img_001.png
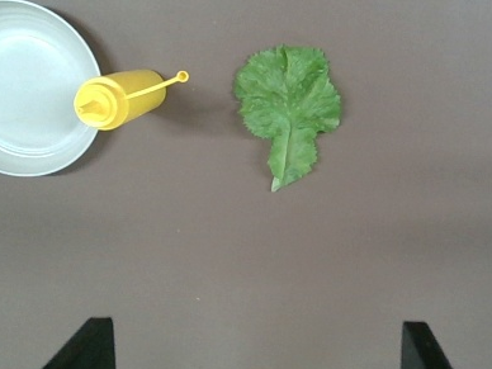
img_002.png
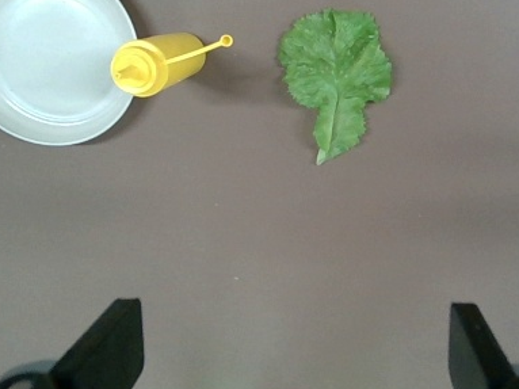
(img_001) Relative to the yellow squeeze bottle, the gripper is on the right.
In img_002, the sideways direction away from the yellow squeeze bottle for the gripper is right.
